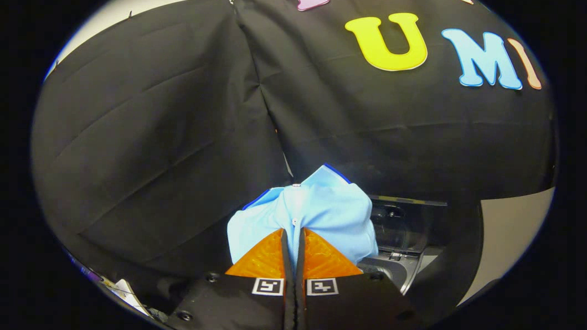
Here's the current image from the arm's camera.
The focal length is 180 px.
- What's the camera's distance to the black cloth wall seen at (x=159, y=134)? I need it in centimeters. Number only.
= 54.7
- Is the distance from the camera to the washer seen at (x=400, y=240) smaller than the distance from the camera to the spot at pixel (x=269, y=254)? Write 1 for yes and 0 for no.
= 0
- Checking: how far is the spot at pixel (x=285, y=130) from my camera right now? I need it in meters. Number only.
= 0.855
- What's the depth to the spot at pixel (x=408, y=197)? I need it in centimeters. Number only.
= 81.3
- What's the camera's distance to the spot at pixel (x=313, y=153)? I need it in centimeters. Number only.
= 89.5
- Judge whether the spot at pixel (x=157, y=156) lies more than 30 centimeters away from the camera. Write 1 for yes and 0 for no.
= 1
